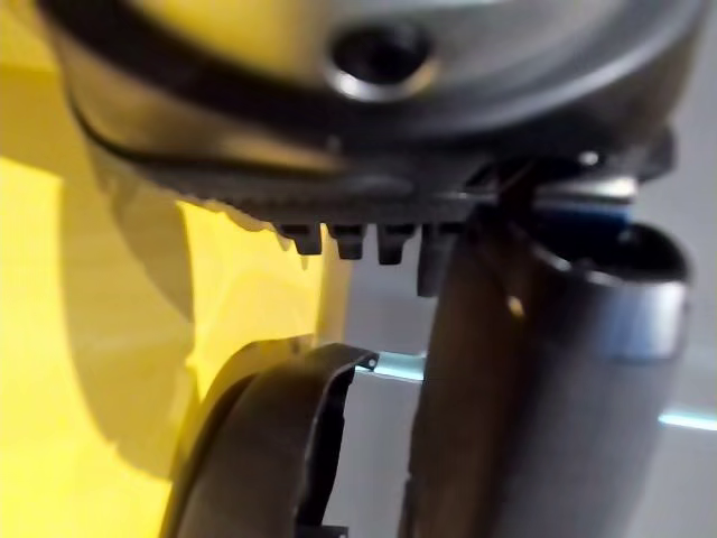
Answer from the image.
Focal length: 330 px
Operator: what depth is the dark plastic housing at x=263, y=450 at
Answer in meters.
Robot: 0.132
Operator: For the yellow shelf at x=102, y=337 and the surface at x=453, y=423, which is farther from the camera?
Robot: yellow shelf at x=102, y=337
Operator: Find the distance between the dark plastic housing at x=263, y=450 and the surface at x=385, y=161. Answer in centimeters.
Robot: 12.6
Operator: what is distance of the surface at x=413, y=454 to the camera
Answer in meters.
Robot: 0.077
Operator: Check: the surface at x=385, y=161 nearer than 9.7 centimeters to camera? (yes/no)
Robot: yes
